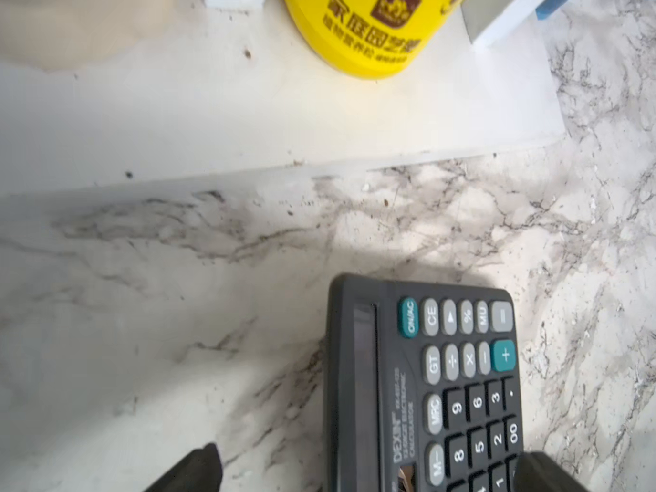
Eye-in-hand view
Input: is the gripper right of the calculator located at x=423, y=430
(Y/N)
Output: N
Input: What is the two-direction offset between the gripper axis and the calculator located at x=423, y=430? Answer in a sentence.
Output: Move 25 mm to the right and 28 mm down.
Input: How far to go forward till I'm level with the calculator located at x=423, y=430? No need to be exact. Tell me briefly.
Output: Looks like 35 mm.
